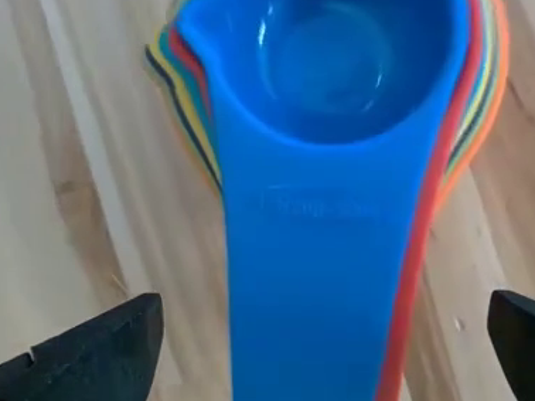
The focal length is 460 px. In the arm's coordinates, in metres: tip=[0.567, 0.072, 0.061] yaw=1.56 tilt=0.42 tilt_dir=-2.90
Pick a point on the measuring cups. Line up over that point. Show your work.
Measuring cups: at (327, 189)
Going straight down, the gripper lands at: (331, 309)
Error right in the image: about -0.001 m
Error up in the image: about 0.026 m
Image right, in the arm's axes = (cos(yaw), sin(yaw)) = (cos(1.56), sin(1.56)) = (0.011, 1.000)
Image up, in the arm's axes = (-sin(yaw), cos(yaw)) = (-1.000, 0.011)
Move = error right * image right + error up * image up = -0.001 * (0.011, 1.000) + 0.026 * (-1.000, 0.011) = (-0.026, -0.001) m
Goal = tip + move = (0.567, 0.072) + (-0.026, -0.001) = (0.541, 0.071) m
Length of the move = sqrt((-0.026)^2 + (-0.001)^2) = 0.026 m
Lined up to begin with (within 0.02 m)? 0.026 >= 0.02, so no
